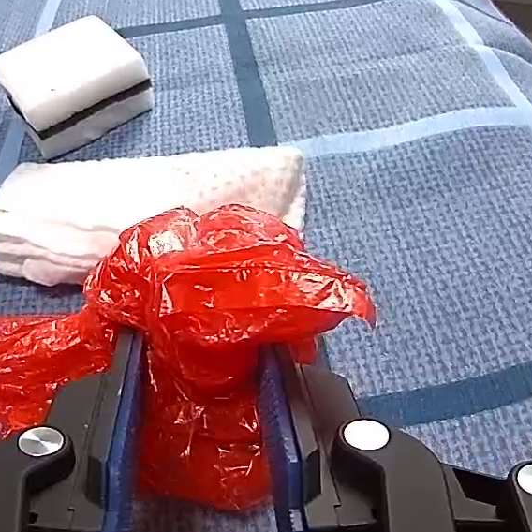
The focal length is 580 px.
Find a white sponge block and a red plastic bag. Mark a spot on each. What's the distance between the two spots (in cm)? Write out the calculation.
White sponge block: pixel (78, 81), depth ~ 22.1 cm
Red plastic bag: pixel (224, 284), depth ~ 10.6 cm
Gap across the image ~ 7.8 cm
Depth gap = 22.1 - 10.6 = 11.5 cm
Straight-line distance = sqrt(gap across the image**2 + depth gap**2) = sqrt(7.8**2 + 11.5**2) = 13.9 cm
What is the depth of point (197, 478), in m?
0.114
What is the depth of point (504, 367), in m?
0.133
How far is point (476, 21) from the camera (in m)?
0.250
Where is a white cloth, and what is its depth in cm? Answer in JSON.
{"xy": [51, 220], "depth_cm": 18.3}
